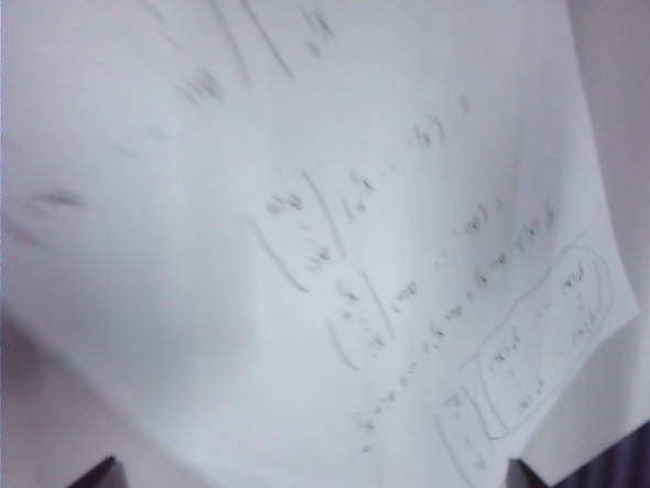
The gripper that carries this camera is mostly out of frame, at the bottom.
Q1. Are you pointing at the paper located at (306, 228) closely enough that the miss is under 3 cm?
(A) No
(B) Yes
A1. B

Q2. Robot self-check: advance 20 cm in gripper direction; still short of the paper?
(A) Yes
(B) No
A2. B

